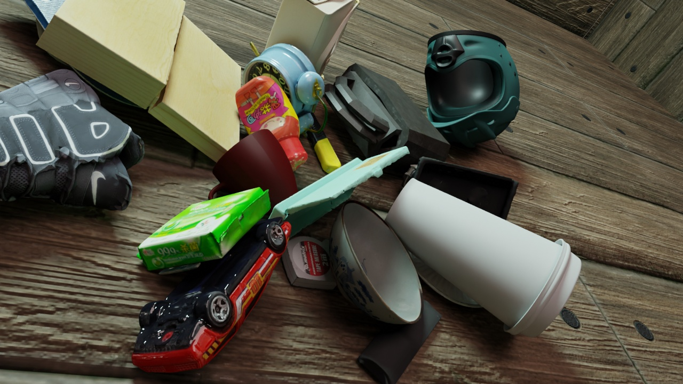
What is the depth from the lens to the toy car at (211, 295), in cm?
45.5
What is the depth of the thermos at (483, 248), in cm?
61.7
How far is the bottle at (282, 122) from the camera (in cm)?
68.1
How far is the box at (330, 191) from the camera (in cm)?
59.2
